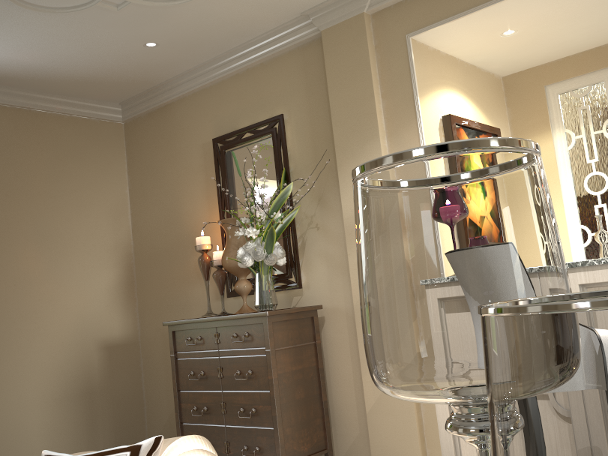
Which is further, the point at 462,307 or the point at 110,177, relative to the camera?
the point at 110,177

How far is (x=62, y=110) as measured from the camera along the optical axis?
14.5 feet

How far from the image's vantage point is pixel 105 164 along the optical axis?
4.66m

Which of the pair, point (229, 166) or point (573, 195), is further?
point (229, 166)

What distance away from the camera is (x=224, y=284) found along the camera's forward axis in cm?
382

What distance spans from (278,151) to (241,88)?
0.54m

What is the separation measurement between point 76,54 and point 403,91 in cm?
190

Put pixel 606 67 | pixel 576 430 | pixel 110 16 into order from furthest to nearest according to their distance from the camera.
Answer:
pixel 606 67, pixel 110 16, pixel 576 430

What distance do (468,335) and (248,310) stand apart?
9.86 feet

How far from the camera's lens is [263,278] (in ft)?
11.1

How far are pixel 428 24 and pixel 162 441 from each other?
8.05 ft

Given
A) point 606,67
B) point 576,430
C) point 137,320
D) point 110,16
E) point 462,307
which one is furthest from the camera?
point 137,320

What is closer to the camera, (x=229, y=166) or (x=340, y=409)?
(x=340, y=409)

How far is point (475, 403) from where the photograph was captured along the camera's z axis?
729 mm

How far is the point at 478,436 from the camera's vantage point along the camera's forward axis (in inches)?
30.5

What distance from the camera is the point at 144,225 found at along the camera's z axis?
15.2 ft

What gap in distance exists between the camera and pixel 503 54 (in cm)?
366

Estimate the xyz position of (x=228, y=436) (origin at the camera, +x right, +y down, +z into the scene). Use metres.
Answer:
(-0.39, 1.07, 3.42)

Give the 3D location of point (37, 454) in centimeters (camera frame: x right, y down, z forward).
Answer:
(-159, 136, 400)

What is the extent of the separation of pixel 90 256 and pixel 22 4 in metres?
1.84

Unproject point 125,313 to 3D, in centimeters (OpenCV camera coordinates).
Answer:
(-123, 59, 460)

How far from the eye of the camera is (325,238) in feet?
11.8

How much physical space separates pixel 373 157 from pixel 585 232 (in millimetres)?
1379
